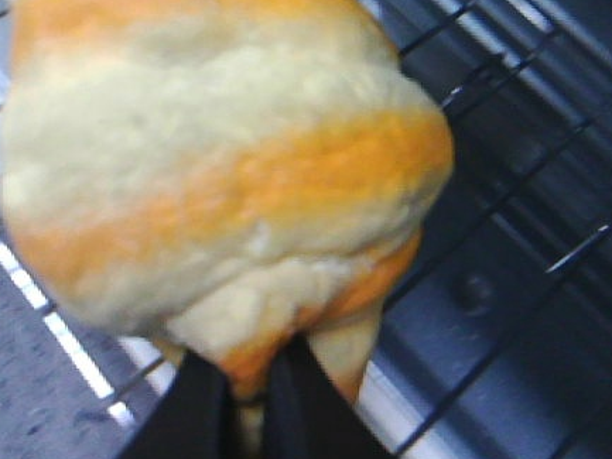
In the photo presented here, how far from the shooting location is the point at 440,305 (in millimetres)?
224

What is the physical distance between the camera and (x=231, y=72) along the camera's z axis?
0.302ft

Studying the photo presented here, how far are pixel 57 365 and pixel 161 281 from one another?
0.137 meters

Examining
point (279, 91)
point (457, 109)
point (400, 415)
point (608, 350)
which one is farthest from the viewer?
point (457, 109)

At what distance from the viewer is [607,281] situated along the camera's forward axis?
24.1cm

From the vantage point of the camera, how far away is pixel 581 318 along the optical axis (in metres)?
0.234

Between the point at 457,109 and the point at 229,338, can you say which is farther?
the point at 457,109

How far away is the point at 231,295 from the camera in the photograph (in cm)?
9.2

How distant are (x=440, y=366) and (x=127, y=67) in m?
0.150

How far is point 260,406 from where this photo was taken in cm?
9.8

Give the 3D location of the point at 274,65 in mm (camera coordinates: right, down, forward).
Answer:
(-4, -22, 92)

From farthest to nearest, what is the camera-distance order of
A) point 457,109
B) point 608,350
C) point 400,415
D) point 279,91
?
point 457,109, point 608,350, point 400,415, point 279,91

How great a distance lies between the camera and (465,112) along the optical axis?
0.840ft

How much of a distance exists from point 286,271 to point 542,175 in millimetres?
185

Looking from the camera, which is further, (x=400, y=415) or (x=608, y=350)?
(x=608, y=350)

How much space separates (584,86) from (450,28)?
54 millimetres

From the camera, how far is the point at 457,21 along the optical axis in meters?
0.271

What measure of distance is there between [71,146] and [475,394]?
0.156 metres

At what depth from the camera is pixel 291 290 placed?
0.093 meters

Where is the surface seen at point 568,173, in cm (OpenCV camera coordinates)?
(9.4, -2.1, 25.7)

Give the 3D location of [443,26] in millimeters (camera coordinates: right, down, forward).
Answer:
(53, -78, 268)

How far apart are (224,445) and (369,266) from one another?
3.1 centimetres

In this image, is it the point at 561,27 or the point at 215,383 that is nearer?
the point at 215,383
